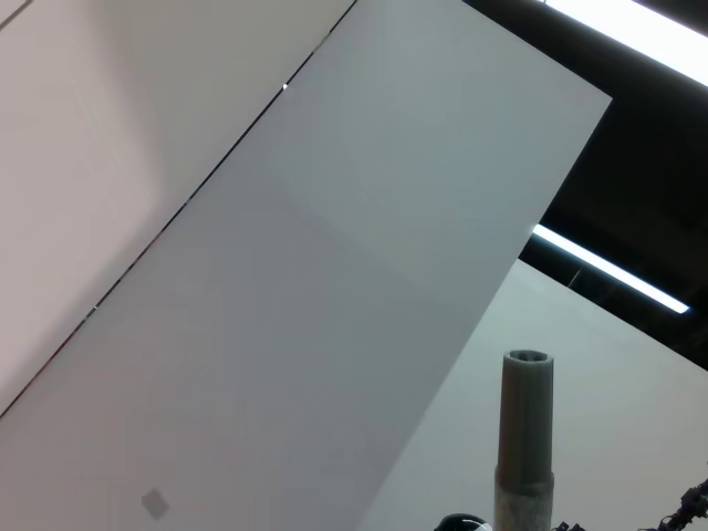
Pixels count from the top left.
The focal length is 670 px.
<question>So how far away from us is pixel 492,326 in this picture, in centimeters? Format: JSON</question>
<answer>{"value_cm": 298.7}</answer>
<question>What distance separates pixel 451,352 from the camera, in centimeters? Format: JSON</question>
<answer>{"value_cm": 86.1}</answer>
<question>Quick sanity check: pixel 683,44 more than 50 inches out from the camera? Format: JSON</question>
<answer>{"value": true}</answer>
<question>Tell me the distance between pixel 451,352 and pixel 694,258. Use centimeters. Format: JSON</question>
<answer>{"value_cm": 330.4}</answer>
